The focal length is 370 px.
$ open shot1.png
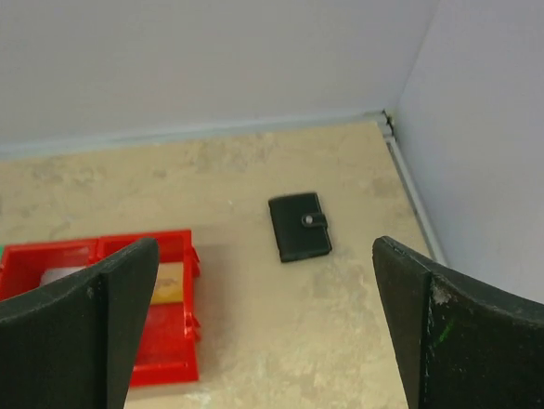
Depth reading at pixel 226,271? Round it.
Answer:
0.53 m
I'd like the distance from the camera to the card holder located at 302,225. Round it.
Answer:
0.55 m
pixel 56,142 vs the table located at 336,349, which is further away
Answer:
Pixel 56,142
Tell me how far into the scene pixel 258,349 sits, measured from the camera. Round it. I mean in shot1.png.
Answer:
0.47 m
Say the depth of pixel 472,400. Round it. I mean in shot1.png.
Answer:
0.08 m
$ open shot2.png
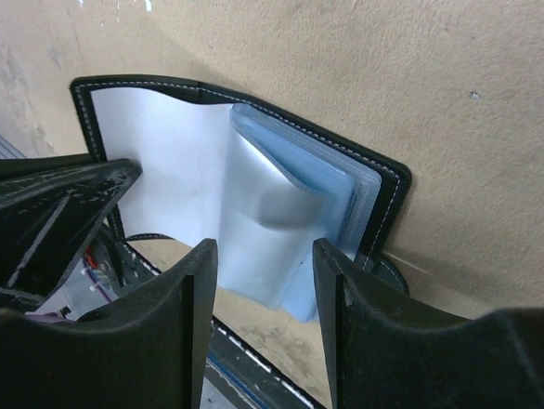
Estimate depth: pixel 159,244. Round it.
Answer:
0.32 m
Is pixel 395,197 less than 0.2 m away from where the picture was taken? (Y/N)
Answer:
Y
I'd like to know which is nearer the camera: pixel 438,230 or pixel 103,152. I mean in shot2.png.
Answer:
Pixel 438,230
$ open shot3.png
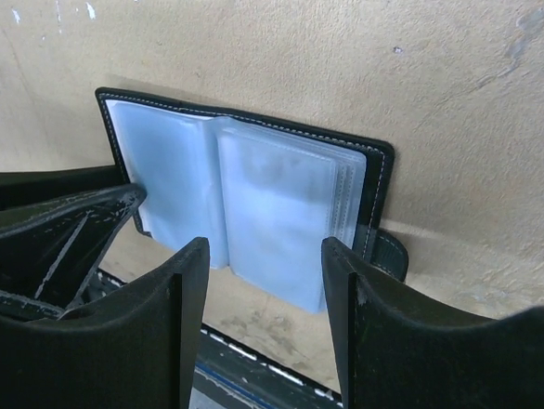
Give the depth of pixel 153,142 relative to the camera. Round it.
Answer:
0.19 m
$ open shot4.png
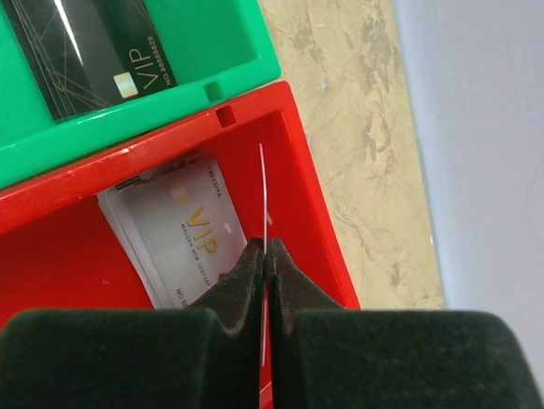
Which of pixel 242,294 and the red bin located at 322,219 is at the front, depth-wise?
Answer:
Pixel 242,294
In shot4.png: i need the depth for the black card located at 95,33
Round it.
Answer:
0.17 m
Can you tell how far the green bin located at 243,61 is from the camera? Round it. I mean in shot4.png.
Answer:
0.15 m
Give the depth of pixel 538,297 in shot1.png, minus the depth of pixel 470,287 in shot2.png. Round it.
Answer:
0.26 m
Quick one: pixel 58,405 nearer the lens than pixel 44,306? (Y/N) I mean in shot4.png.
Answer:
Y
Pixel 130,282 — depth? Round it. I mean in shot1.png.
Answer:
0.12 m
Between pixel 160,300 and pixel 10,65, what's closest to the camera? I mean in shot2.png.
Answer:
Pixel 160,300
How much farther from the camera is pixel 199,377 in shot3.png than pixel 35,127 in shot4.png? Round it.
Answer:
0.19 m
